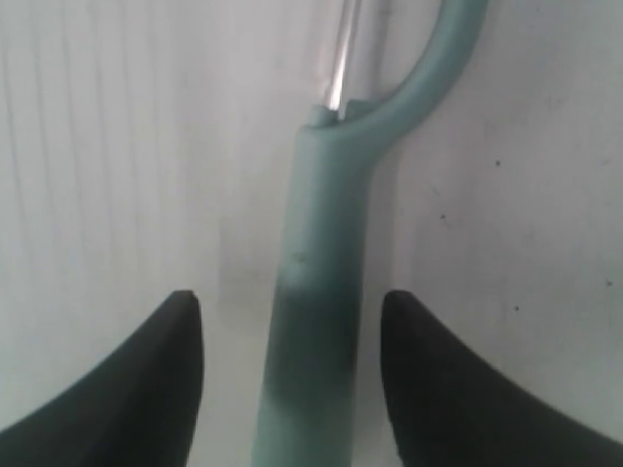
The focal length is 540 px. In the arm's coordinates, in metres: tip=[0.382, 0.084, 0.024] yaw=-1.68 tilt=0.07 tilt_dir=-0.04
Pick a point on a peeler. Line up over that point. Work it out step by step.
Peeler: pixel (317, 269)
Where the gripper would land: (294, 341)
Gap right in the picture ≈ 0.004 m
Gap up in the picture ≈ 0.017 m
Picture right, in the arm's axes = (cos(yaw), sin(yaw)) = (cos(-1.68), sin(-1.68)) = (-0.109, -0.994)
Picture up, in the arm's axes = (-sin(yaw), cos(yaw)) = (0.994, -0.109)
Move = gap right × picture right + gap up × picture up = 0.004 × (-0.109, -0.994) + 0.017 × (0.994, -0.109) = (0.016, -0.006) m
Goal = tip + move = (0.382, 0.084) + (0.016, -0.006) = (0.398, 0.078) m
Length of the move = √(0.016² + (-0.006)²) = 0.017 m
Already lined up (within 0.02 m)? 0.017 < 0.02, so yes
